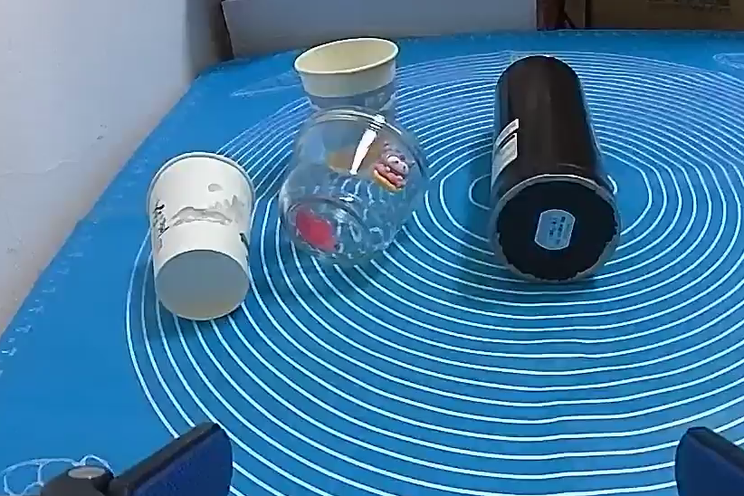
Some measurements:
The black tumbler is approximately fifty-nine millimetres in width.
From where the picture was taken, the blue mat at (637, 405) is about two hundred ninety-two millimetres away.
The camera depth at the white paper cup is three hundred thirty-six millimetres.
